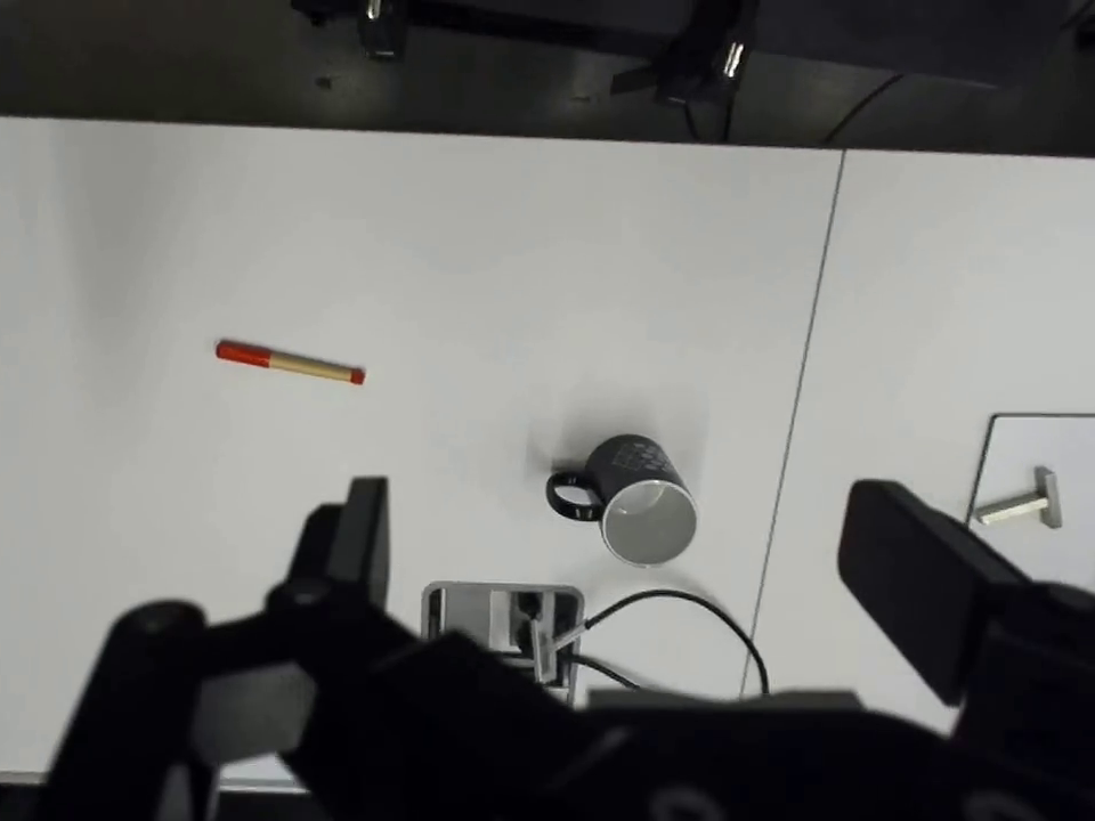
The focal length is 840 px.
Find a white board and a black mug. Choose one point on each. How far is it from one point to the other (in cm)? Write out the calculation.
White board: at (29, 471), depth ≈ 79.6 cm
Black mug: at (642, 509), depth ≈ 73.0 cm
Difference across the image ≈ 57.0 cm
Depth difference = 79.6 - 73.0 = 6.6 cm
Total distance = √(difference across the image² + depth difference²) = √(57.0² + 6.6²) = 57.4 cm
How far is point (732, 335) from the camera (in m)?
0.74
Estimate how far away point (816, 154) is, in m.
0.69
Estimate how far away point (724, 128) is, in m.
1.38
